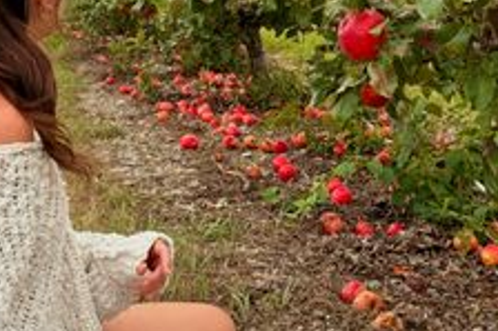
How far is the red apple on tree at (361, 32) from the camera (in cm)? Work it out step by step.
Endpoints: (362, 9), (361, 63)
Real size ~ 11.8 cm
Size in the image = sqrt((362 - 361)**2 + (63 - 9)**2) = 54 px
Focal length ~ 1070 px
Distance = focal length * real size / size in the image = 1070 * 11.8 / 54 = 233.8 cm
